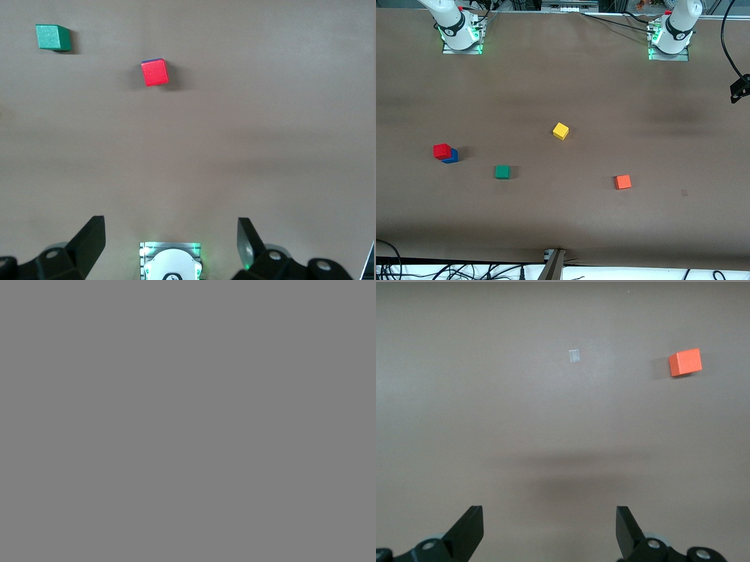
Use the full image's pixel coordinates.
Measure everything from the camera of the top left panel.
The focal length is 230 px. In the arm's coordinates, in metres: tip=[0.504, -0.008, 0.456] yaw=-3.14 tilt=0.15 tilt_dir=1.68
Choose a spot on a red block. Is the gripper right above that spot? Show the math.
Red block: pixel (155, 72)
Where the gripper would land: (179, 118)
Offset right in the image: about -0.052 m
Offset up in the image: about 0.117 m
Image right, in the arm's axes = (cos(yaw), sin(yaw)) = (cos(-3.14), sin(-3.14)) = (-1.000, -0.002)
Image up, in the arm's axes = (-sin(yaw), cos(yaw)) = (0.002, -1.000)
Move = offset right * image right + offset up * image up = -0.052 * (-1.000, -0.002) + 0.117 * (0.002, -1.000) = (0.052, -0.117) m
Goal = tip + move = (0.504, -0.008) + (0.052, -0.117) = (0.556, -0.125) m
Length of the move = sqrt(0.052^2 + (-0.117)^2) = 0.128 m
Lined up (within 0.02 m)? 0.128 >= 0.02, so no
